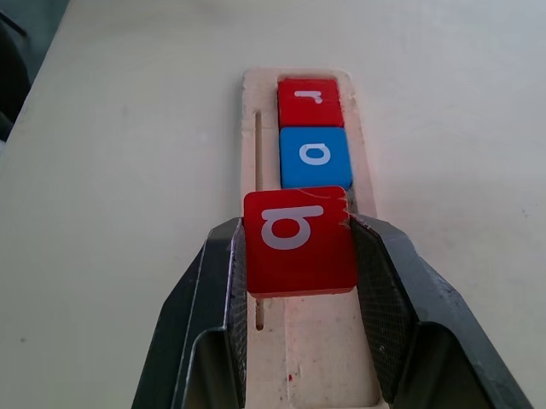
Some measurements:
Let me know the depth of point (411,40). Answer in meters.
0.210
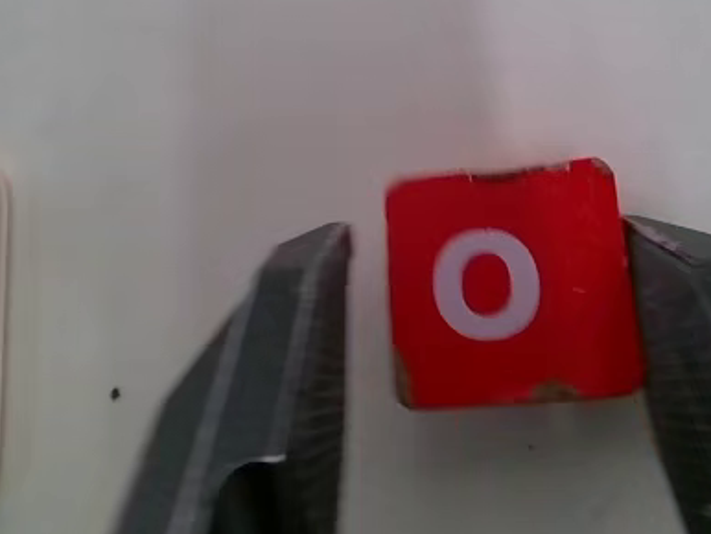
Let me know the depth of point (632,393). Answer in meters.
0.093
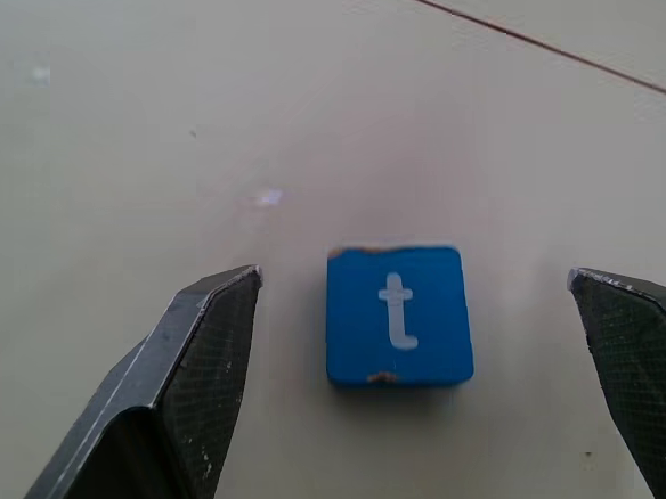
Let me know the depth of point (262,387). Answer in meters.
0.098
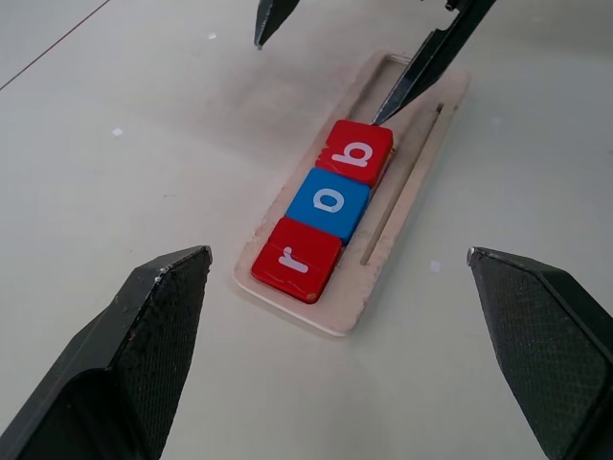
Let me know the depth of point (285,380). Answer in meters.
0.151
